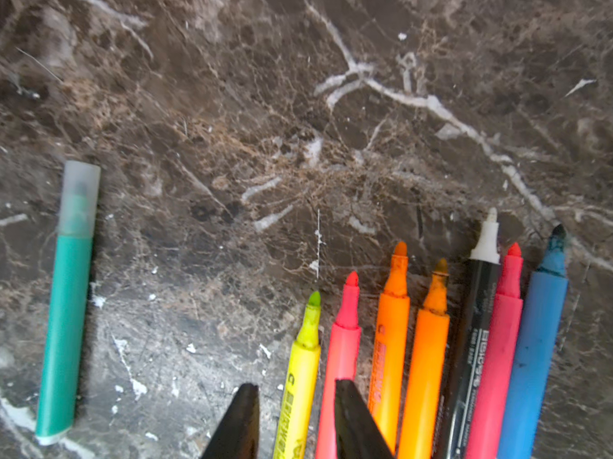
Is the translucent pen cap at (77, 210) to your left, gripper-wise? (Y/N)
Y.

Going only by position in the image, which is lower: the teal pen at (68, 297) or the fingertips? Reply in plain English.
The fingertips are lower in the image.

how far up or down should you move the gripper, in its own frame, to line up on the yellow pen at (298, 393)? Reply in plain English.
The up/down move of the end effector in its own frame that lines it up with the yellow pen at (298, 393) is 5.0 cm down.

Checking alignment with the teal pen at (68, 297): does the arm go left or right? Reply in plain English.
Relative to my fingers, the teal pen at (68, 297) is on my left.

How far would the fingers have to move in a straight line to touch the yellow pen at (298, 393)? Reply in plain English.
The gap between the jaw tips and the yellow pen at (298, 393) is about 6.4 cm.

